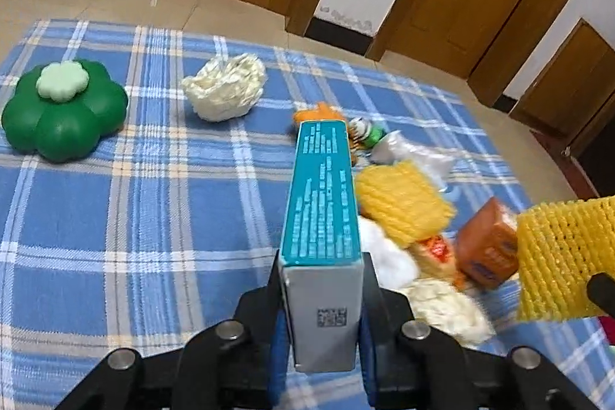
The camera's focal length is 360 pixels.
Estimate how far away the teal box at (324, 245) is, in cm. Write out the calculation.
Actual span ≈ 1.9 cm
Endpoints: (279, 251), (359, 242)
Span in pixels = sqrt((359 - 279)^2 + (251 - 242)^2) = 81 px
Depth = focal length * actual span / span in pixels = 360 * 1.9 / 81 = 8.4 cm
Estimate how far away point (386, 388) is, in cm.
6.2
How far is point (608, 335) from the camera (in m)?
0.385
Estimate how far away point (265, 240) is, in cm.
21.7
